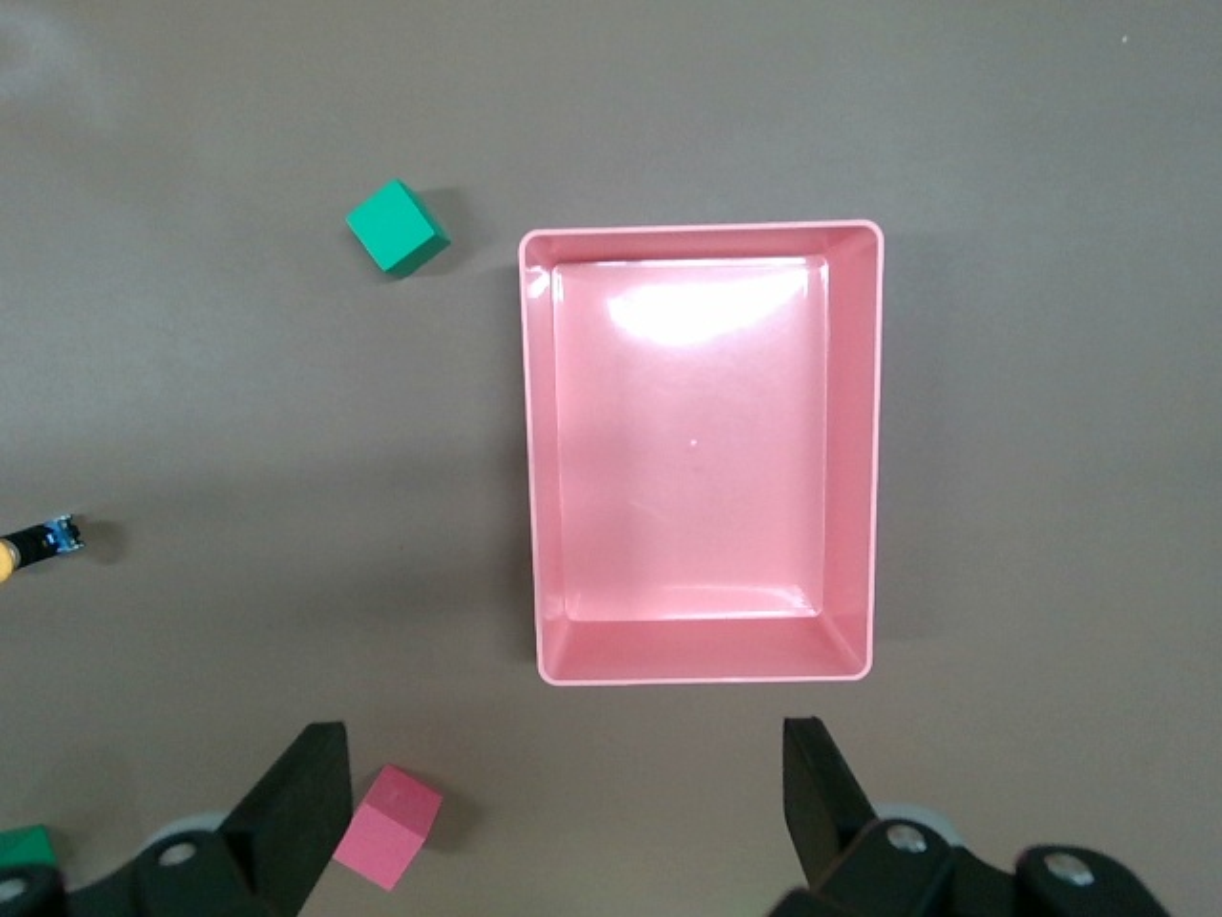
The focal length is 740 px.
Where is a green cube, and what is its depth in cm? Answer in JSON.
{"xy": [392, 224], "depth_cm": 54.3}
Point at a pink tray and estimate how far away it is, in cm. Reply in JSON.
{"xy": [701, 358], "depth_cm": 59.7}
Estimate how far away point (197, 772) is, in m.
0.677
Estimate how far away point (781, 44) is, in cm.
55.7
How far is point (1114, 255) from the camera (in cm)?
57.3
